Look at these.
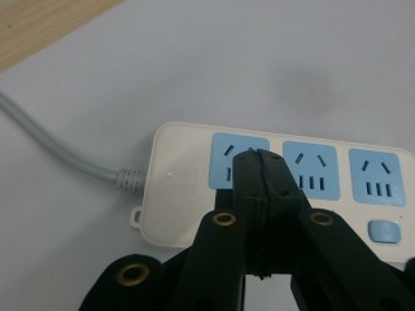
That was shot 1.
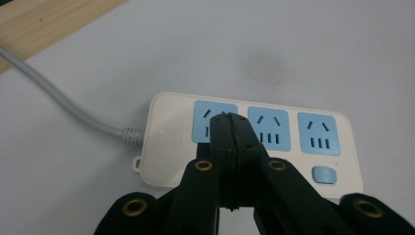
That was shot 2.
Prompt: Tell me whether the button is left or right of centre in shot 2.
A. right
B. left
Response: A. right

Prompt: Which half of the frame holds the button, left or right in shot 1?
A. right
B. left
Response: A. right

